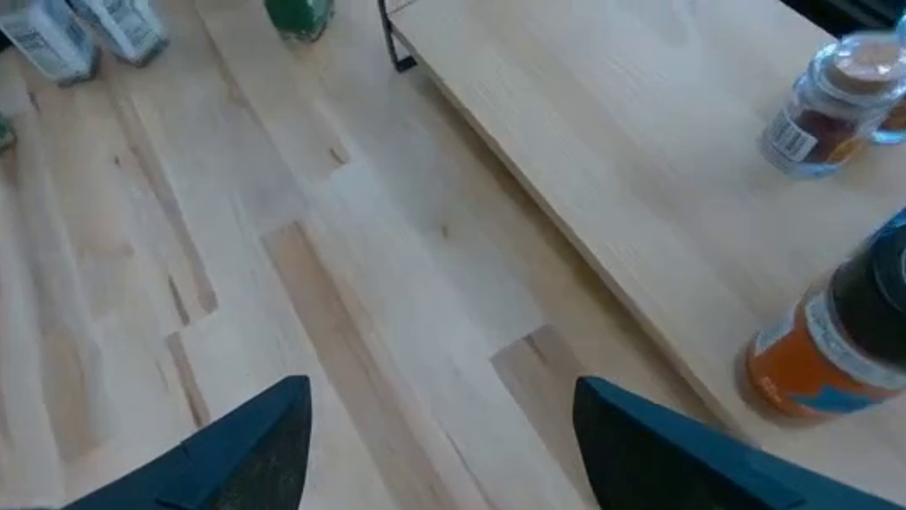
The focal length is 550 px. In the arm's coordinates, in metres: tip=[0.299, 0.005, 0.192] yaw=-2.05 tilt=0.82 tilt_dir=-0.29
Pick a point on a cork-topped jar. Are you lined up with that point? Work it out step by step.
Cork-topped jar: at (852, 85)
Going straight down, the gripper lands at: (491, 500)
Gap right in the image ≈ 0.173 m
Gap up in the image ≈ 0.160 m
Image right, in the arm's axes = (cos(yaw), sin(yaw)) = (cos(-2.05), sin(-2.05)) = (-0.461, -0.887)
Image up, in the arm's axes = (-sin(yaw), cos(yaw)) = (0.887, -0.461)
Move = gap right × image right + gap up × image up = 0.173 × (-0.461, -0.887) + 0.160 × (0.887, -0.461) = (0.062, -0.227) m
Goal = tip + move = (0.299, 0.005) + (0.062, -0.227) = (0.361, -0.222) m
Length of the move = √(0.062² + (-0.227)²) = 0.235 m
Lined up (within 0.02 m)? 0.235 ≥ 0.02, so no
